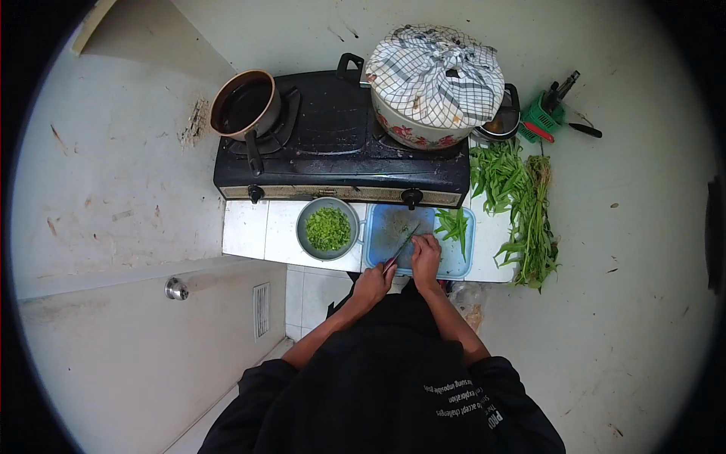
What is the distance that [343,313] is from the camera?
0.482m

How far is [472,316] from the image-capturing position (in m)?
1.035

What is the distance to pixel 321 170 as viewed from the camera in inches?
21.19

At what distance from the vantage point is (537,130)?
0.534m

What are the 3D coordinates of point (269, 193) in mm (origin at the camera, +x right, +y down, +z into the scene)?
(-271, -116, 594)

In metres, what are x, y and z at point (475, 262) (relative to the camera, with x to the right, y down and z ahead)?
(0.316, 0.079, 0.638)

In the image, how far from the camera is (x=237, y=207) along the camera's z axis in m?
0.674

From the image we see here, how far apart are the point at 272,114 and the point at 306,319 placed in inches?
53.79

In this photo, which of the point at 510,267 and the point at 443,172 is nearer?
the point at 443,172

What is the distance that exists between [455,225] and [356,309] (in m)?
0.357

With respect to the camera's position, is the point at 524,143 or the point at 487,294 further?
the point at 487,294

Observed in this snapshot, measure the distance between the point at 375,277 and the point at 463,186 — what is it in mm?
312

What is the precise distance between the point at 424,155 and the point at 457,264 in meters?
0.317

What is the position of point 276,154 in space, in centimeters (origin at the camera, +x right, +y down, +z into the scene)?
(-23.6, -20.7, 53.8)

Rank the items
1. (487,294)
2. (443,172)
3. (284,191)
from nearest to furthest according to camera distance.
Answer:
(443,172) < (284,191) < (487,294)

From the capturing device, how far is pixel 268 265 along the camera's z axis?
4.127ft

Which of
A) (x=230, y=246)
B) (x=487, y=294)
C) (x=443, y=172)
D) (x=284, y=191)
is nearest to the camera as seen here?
(x=443, y=172)

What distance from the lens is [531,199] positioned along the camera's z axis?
1.910 feet

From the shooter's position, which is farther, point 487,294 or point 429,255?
point 487,294

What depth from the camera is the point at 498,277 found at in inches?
24.95

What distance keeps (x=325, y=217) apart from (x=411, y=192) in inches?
9.10

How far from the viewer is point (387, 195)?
0.573m

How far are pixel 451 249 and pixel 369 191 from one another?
0.283 m
